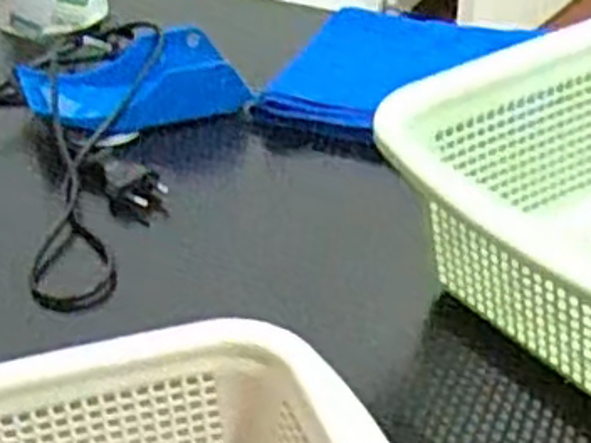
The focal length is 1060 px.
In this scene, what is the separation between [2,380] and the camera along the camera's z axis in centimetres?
39.3

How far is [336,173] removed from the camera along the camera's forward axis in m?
0.72

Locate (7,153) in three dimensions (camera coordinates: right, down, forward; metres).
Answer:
(-0.222, -0.053, 0.811)

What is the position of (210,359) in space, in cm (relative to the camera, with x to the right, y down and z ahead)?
(-3.3, 5.4, 41.2)

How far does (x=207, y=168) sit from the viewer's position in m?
0.67

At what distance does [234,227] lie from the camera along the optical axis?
673mm

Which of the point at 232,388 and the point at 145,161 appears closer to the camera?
the point at 232,388

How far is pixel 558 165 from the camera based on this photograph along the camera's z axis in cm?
59.1

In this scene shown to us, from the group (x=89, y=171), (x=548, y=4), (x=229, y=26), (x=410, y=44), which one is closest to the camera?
(x=89, y=171)

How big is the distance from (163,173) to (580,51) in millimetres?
250

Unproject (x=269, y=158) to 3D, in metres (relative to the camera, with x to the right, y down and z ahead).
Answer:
(-0.017, -0.041, 0.700)

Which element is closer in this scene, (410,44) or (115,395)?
(115,395)

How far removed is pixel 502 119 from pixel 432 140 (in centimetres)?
5.4

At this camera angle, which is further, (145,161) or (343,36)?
(343,36)

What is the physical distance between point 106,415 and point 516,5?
188.2 centimetres

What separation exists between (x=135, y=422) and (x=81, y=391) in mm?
26

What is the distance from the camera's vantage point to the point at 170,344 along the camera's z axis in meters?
0.40

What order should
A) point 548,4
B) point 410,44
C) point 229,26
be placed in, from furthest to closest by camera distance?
1. point 548,4
2. point 229,26
3. point 410,44

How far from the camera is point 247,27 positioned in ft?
3.18

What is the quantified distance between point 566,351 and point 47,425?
0.747 ft

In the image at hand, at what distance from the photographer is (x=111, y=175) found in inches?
25.06

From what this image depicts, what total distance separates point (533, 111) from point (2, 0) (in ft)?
1.51

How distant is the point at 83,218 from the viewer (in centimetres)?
62.8
